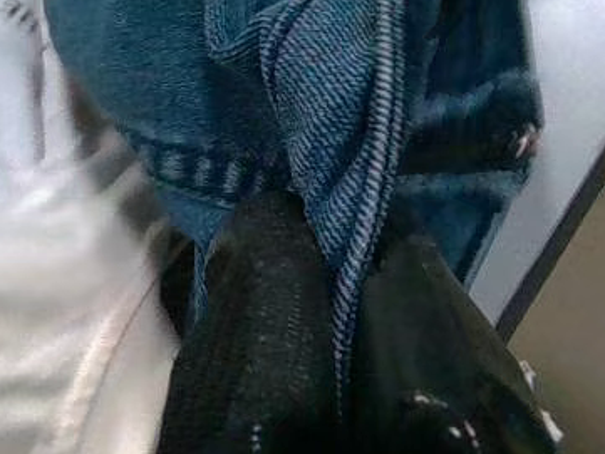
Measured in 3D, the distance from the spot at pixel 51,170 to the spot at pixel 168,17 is 4.0 inches.
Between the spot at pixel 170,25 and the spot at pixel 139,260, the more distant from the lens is the spot at pixel 139,260.
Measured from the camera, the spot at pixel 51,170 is 7.8 inches away.
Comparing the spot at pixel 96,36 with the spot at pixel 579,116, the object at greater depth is the spot at pixel 579,116.
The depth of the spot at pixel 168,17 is 4.4 inches.
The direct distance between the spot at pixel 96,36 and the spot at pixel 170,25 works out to 0.8 inches.
